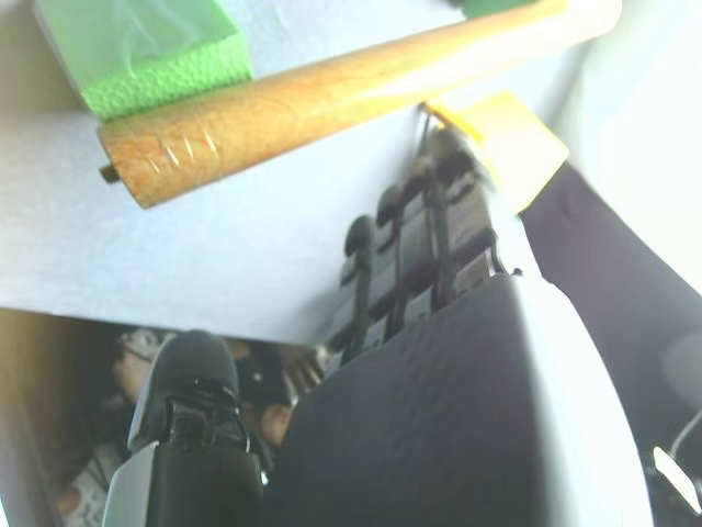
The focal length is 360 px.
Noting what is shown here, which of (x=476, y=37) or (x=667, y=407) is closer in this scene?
(x=476, y=37)

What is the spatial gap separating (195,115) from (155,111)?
0.01 m

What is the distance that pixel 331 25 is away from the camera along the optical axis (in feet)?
0.68

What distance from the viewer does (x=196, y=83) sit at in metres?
0.13

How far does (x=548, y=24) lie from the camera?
0.637ft

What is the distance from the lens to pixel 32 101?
0.16m

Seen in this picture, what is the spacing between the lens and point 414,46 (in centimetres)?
16.2

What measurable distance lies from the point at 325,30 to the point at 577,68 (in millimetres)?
356

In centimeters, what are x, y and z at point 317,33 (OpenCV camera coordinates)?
(-3.3, -14.0, 20.4)

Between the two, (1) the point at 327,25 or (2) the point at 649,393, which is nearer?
(1) the point at 327,25

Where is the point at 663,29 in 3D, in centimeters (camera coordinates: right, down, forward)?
(26.8, -23.4, 32.7)

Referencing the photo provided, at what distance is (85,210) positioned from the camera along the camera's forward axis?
21.5 cm

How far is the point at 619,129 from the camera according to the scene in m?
0.42

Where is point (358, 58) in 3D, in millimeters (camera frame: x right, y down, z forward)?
(-7, -92, 150)

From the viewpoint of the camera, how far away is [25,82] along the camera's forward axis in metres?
0.15

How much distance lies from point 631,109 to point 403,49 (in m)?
0.37

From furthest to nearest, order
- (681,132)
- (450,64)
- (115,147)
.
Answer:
(681,132), (450,64), (115,147)

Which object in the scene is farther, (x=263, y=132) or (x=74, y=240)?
(x=74, y=240)

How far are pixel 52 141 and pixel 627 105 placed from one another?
0.51 meters

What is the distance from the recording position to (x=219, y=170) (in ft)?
0.44

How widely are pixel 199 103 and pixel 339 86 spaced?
0.05 meters

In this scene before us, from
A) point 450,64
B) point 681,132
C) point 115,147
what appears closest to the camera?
point 115,147

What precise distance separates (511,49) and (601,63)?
11.69 inches
